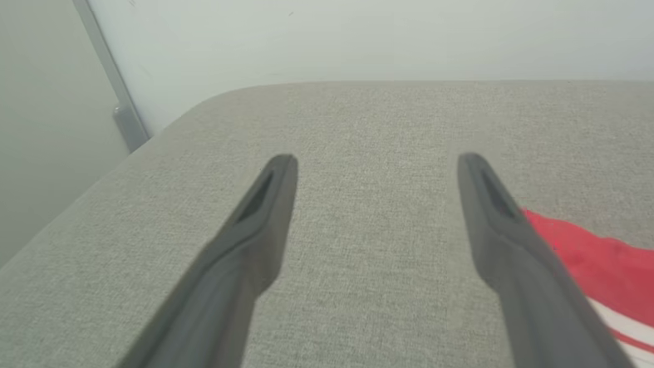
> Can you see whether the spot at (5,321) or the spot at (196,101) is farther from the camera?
The spot at (196,101).
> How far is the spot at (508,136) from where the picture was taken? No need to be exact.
~13 inches.
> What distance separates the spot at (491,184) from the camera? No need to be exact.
~3 inches.
